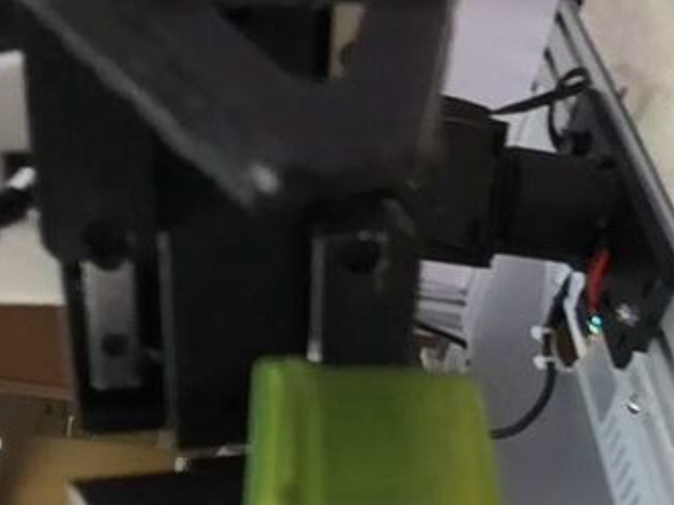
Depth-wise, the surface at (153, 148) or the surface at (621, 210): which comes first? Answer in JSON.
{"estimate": "surface at (153, 148)"}
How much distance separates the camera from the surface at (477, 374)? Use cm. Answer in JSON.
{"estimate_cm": 82.9}
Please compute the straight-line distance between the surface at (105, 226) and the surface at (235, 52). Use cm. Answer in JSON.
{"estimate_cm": 7.3}
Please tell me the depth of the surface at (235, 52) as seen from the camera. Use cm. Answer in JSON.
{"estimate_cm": 10.6}
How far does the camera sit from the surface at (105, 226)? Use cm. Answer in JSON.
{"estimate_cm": 17.2}
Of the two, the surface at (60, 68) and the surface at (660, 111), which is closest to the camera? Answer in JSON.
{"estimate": "surface at (60, 68)"}
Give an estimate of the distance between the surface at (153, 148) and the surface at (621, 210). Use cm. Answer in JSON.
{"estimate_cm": 43.6}
